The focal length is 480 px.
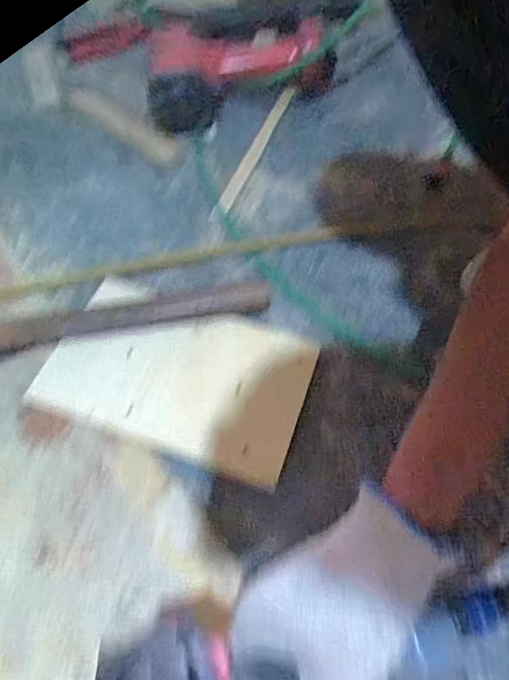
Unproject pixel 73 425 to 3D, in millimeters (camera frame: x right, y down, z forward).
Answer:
(-172, 82, 457)

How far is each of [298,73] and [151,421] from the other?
516 millimetres

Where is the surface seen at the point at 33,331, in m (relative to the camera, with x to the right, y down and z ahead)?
(-0.232, -0.009, 0.501)

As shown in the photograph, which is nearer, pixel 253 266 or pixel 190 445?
pixel 190 445

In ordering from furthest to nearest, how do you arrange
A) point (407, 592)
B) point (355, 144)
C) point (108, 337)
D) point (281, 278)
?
1. point (355, 144)
2. point (281, 278)
3. point (108, 337)
4. point (407, 592)

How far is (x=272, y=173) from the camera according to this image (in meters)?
0.632

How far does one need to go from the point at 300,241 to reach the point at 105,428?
0.316 meters

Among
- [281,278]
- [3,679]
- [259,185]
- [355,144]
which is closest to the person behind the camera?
[3,679]

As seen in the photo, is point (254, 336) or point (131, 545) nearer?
point (131, 545)

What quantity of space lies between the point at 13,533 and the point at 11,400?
12.4 centimetres

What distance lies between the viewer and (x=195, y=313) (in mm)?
525

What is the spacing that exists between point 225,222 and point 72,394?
0.276 metres

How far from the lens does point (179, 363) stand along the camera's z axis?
0.492 meters

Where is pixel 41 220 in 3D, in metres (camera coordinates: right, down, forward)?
(-0.267, -0.149, 0.601)

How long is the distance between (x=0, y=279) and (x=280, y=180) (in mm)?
362

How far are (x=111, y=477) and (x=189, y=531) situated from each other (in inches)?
3.44

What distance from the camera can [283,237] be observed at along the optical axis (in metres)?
0.589

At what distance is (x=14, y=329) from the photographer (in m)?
0.501

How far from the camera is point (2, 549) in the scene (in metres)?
0.416

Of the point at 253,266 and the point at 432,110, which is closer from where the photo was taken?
the point at 253,266

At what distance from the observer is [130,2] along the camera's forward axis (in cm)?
86.3

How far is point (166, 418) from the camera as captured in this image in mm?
462

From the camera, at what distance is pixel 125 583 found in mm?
406
